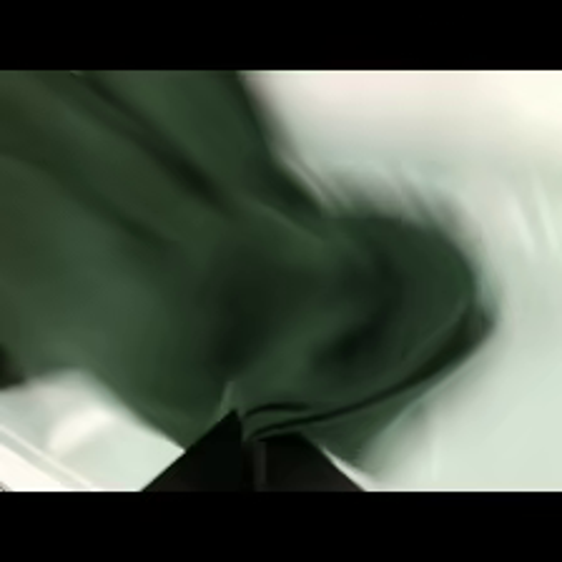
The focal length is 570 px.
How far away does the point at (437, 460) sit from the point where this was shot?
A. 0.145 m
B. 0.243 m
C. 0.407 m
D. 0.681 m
B
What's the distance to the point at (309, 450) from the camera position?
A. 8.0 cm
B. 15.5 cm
B
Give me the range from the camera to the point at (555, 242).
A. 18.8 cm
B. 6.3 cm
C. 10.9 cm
A
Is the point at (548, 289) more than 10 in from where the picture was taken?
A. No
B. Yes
A
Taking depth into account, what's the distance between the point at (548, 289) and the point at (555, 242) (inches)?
0.6 in
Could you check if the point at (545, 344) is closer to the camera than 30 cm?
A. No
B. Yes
B
